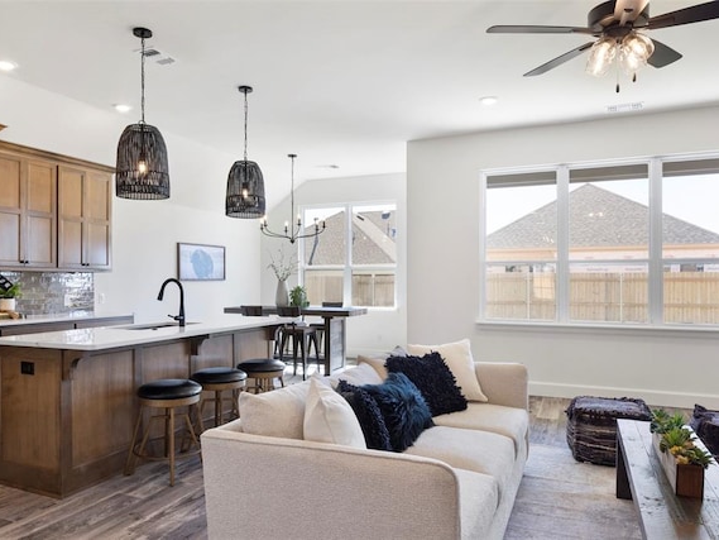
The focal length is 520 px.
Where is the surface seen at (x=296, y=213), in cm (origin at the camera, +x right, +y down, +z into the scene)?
(-108, -97, 895)

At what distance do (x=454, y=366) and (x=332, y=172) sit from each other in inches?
211

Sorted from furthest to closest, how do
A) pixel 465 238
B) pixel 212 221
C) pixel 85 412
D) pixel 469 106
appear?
pixel 212 221, pixel 465 238, pixel 469 106, pixel 85 412

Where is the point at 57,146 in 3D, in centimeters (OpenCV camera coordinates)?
(-299, -123, 513)

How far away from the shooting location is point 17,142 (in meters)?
4.80

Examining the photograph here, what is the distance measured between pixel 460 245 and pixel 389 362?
123 inches

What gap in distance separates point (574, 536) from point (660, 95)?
3929mm

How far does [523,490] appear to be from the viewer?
3.19m

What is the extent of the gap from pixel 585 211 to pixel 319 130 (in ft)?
9.91

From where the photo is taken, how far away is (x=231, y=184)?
457 cm

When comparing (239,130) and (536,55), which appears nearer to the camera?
(536,55)

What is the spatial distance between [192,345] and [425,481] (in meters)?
2.77

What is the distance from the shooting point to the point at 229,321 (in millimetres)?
4456

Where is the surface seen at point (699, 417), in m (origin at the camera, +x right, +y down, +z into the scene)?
(2.27, 0.99, 3.54)

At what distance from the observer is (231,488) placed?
192cm

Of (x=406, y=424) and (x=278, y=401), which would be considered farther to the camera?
(x=406, y=424)

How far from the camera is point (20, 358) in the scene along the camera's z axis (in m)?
3.14

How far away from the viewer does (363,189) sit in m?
8.47

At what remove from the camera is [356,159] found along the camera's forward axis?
287 inches

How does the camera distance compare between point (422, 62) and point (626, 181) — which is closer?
point (422, 62)

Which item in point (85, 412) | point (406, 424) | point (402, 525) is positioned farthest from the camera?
point (85, 412)

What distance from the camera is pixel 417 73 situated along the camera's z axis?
4.20 metres

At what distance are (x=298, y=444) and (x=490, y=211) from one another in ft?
15.4
